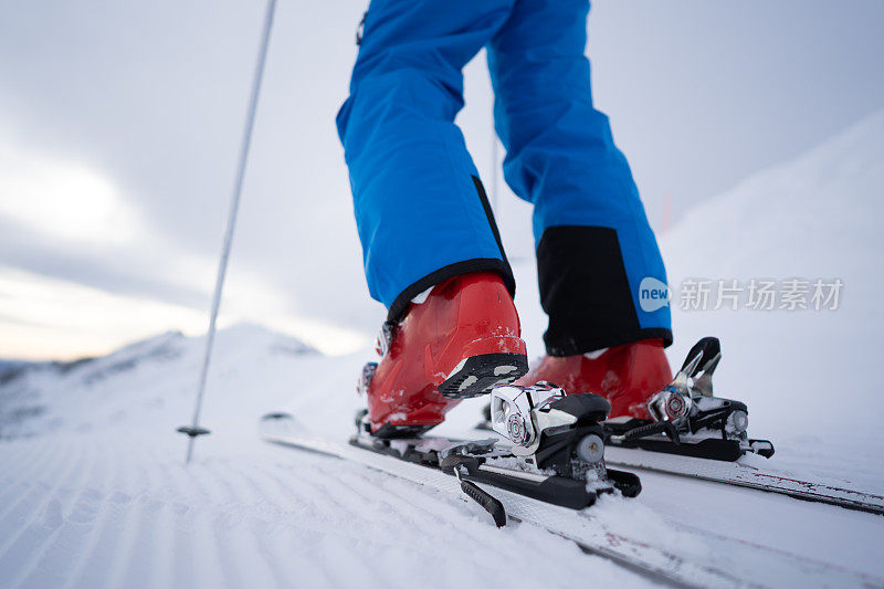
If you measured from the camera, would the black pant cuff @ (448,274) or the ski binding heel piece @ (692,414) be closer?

The black pant cuff.

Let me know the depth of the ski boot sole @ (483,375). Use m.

It's roughly 0.542 m from the lens.

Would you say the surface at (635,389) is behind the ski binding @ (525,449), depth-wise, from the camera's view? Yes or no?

Yes.

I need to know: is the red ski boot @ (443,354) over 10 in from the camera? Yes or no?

Yes.

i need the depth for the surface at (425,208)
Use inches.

Maybe 22.6 in.

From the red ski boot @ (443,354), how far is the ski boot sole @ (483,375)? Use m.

It's about 0.057 m.

